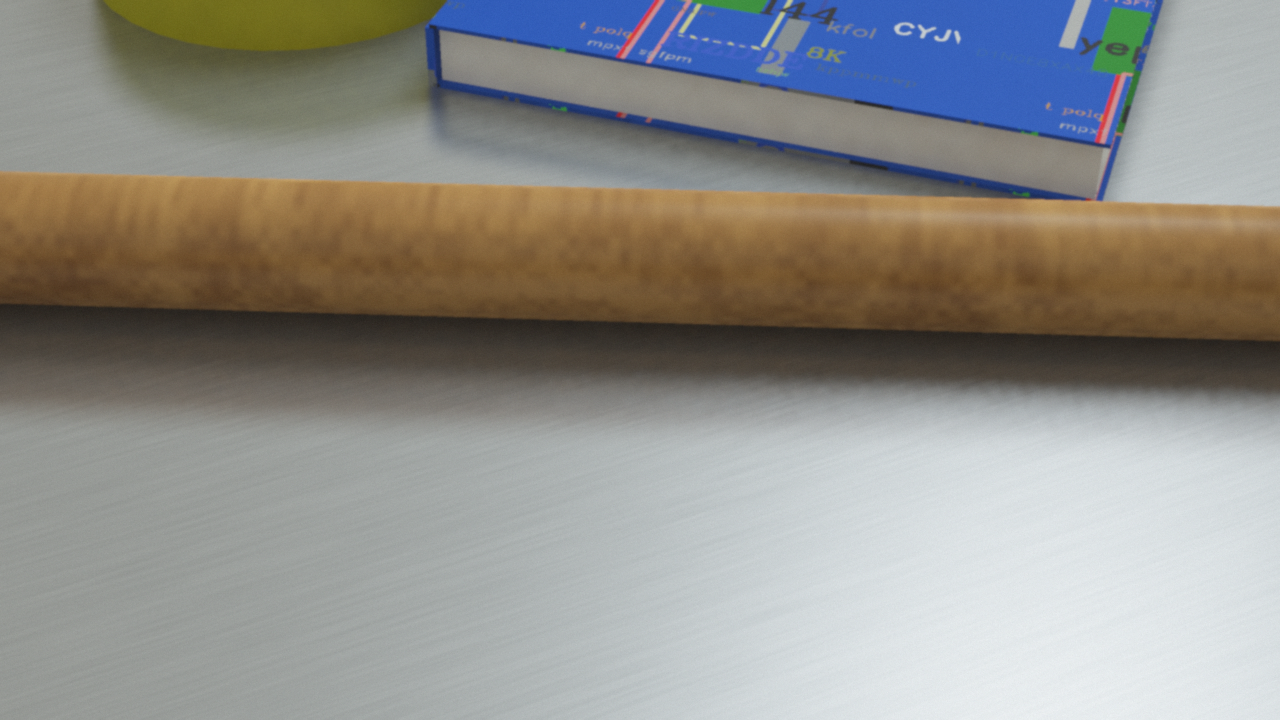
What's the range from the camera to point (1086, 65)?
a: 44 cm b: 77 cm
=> a: 44 cm
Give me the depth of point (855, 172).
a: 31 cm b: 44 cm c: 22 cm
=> b: 44 cm
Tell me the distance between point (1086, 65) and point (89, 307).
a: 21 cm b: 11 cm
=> a: 21 cm
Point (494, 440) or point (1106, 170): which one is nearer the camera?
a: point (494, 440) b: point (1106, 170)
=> a: point (494, 440)
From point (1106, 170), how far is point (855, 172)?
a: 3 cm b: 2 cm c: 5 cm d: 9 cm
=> c: 5 cm
